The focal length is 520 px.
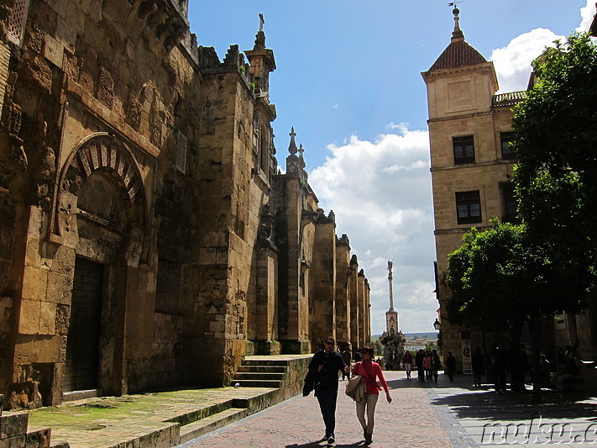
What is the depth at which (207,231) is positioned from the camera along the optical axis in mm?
12987

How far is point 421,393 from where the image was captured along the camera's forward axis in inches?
646

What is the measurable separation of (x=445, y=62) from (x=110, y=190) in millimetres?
26419

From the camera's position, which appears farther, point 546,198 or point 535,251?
point 535,251

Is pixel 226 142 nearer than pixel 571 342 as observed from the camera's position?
Yes

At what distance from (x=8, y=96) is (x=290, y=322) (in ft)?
43.9

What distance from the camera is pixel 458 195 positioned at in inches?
1146

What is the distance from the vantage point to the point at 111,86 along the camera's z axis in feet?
32.1

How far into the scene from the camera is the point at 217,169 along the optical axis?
44.0 feet

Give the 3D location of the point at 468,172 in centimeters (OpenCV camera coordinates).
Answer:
(946, -286, 2912)

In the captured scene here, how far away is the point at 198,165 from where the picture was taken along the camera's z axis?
1347cm

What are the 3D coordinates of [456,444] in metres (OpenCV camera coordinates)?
(2.14, 2.98, 7.08)

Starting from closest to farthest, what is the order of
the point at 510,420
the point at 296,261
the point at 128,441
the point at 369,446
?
1. the point at 128,441
2. the point at 369,446
3. the point at 510,420
4. the point at 296,261

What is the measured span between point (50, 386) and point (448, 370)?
66.7 ft

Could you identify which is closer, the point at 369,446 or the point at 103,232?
the point at 369,446

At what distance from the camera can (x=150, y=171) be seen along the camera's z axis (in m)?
11.1

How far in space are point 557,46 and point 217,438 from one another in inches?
369

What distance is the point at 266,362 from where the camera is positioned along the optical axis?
13568 mm

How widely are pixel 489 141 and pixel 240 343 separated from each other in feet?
70.4

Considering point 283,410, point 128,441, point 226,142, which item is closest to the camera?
point 128,441

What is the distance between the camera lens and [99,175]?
376 inches

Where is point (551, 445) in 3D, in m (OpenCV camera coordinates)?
(3.27, 2.86, 6.75)

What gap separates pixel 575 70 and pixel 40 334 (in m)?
10.0
